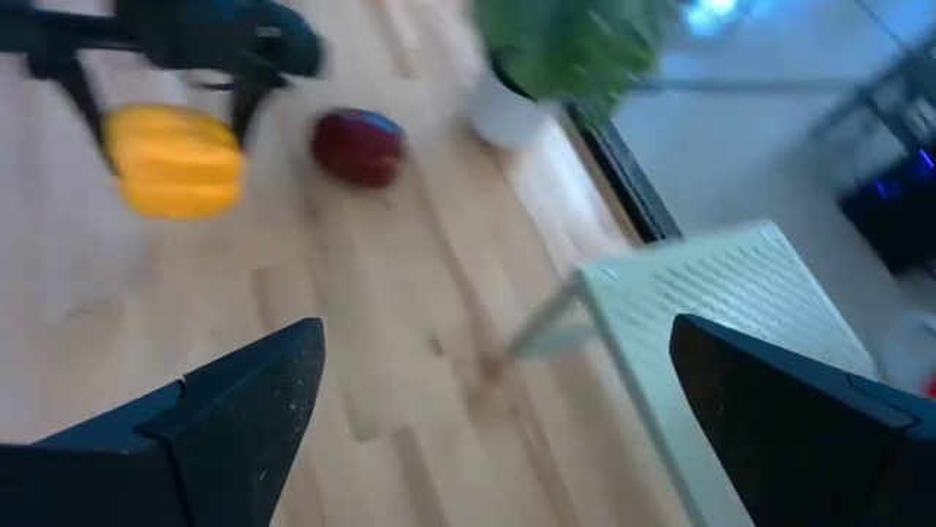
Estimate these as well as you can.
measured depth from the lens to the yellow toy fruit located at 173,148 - 0.300m
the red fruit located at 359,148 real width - 0.080m
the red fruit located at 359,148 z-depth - 0.411m
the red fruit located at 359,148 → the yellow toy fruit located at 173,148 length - 0.147m
